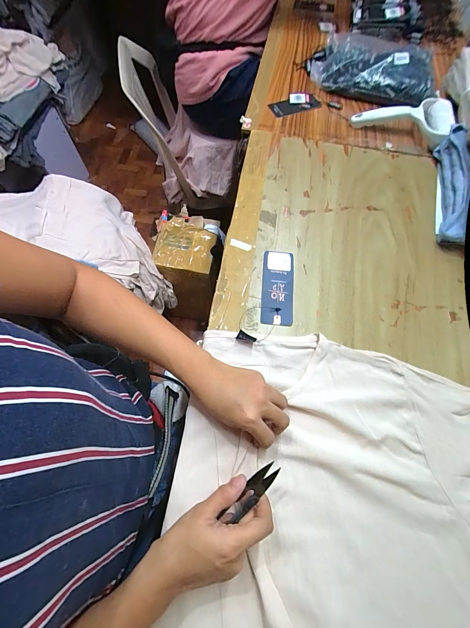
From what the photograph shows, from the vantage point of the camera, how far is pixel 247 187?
49.1 cm

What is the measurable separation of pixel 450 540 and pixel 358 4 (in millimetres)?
1146

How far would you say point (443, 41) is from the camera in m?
0.73

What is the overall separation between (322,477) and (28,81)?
5.520 ft

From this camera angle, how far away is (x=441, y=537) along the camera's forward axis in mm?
307

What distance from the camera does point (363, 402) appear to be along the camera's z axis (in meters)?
0.35

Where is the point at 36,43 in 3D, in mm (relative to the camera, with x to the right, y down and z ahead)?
(-818, -1112, 1175)

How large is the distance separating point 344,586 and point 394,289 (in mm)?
365

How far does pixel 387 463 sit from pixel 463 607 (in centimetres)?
13.9

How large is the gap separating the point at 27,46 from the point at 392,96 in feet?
4.72

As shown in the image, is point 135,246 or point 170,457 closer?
point 170,457

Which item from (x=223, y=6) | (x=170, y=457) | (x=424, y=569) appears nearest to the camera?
(x=424, y=569)

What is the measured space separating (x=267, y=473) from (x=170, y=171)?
1.11 meters

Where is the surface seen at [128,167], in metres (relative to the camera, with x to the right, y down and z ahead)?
(-0.639, -0.879, 1.708)

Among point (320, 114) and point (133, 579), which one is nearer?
point (133, 579)

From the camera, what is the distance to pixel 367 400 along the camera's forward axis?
35.7cm

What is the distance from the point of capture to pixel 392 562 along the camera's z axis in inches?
11.75

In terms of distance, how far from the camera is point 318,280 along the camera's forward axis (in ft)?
1.41

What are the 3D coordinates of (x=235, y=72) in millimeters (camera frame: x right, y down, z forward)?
(1, -649, 766)

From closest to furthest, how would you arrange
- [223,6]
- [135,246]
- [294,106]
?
[294,106] → [223,6] → [135,246]

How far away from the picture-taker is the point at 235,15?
709 millimetres

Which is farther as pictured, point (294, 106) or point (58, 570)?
point (294, 106)

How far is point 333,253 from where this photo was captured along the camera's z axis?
0.45 meters
